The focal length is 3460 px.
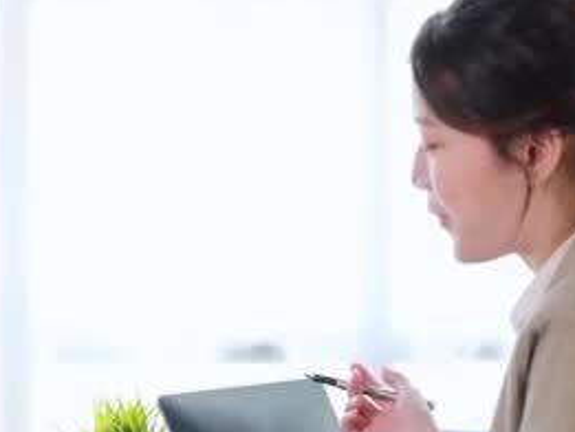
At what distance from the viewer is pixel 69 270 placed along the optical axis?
7.12 meters

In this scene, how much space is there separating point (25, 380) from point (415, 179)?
369 cm

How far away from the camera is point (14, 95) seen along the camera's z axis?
702 cm

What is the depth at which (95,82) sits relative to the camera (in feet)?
23.2

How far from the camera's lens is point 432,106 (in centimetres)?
327

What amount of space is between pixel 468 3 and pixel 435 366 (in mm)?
3981

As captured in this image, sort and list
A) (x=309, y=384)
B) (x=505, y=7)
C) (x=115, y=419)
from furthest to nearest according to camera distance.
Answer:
1. (x=115, y=419)
2. (x=309, y=384)
3. (x=505, y=7)

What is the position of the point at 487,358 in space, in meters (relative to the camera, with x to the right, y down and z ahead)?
(0.41, 0.29, 7.18)

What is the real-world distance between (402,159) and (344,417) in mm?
3115

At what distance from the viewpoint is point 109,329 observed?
714cm

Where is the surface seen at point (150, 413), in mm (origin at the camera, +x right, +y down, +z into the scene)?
(-270, 391, 6843)

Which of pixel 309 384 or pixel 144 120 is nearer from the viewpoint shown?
pixel 309 384

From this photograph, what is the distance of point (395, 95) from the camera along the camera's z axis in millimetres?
7117

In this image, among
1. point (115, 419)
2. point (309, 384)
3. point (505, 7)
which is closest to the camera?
point (505, 7)

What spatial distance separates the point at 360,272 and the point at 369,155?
0.24 meters

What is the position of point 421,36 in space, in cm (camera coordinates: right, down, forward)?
(13, -17, 331)

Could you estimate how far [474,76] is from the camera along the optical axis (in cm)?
320

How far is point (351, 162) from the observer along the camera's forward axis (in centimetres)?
714

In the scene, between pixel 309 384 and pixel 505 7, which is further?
pixel 309 384

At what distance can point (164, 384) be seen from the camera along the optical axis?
7.16m

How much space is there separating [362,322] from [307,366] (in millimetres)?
156

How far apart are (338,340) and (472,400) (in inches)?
12.0
